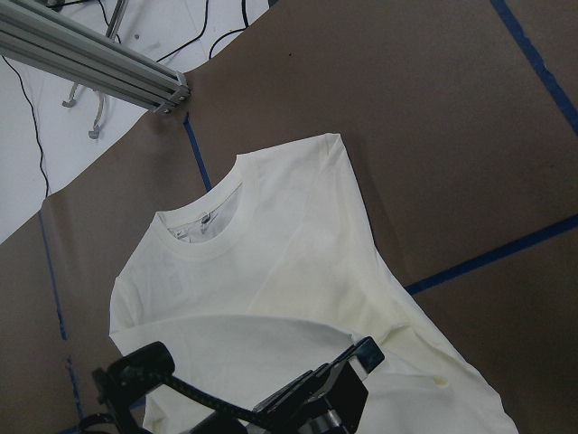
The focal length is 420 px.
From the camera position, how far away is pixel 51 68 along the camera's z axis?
467 mm

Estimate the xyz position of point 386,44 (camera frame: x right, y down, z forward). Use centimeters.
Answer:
(10.7, -19.1, 46.6)

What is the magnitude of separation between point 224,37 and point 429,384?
625 millimetres

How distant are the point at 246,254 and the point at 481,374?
29.7 cm

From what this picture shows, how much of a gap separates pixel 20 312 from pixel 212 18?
66.7 cm

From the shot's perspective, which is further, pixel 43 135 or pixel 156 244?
pixel 43 135

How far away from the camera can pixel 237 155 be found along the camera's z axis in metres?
0.561

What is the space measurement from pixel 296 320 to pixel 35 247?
0.586 meters

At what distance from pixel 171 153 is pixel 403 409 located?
0.460 meters

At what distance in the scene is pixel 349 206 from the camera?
0.473m

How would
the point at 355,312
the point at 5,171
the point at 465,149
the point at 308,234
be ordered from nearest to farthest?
the point at 465,149 → the point at 355,312 → the point at 308,234 → the point at 5,171

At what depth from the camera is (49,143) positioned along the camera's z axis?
99.0 cm

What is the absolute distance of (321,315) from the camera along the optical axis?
47.7 centimetres

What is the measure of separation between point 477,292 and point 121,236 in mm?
528

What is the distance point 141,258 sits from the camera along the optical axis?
0.643 metres

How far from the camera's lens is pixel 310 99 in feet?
1.676

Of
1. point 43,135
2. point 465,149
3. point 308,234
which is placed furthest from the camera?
point 43,135

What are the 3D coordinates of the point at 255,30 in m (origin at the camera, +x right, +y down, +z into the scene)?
(-0.047, -0.250, 0.563)

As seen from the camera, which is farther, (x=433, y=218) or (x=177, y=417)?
(x=177, y=417)

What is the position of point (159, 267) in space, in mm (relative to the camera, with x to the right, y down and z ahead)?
(-194, 76, 620)

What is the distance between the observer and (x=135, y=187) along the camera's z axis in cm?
66.4

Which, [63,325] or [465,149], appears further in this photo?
[63,325]

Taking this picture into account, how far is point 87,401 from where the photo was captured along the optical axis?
2.244 feet
